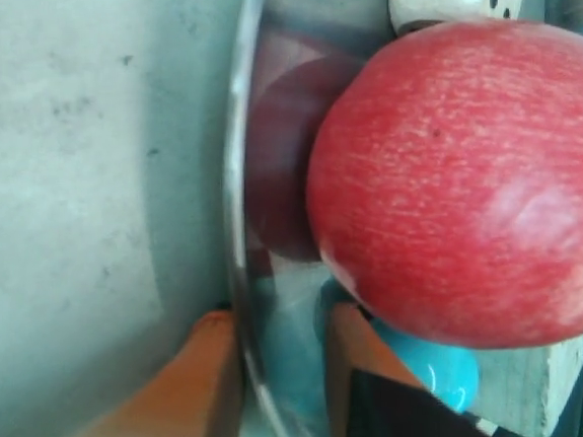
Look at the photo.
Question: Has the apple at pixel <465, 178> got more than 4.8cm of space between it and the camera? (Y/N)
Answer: Y

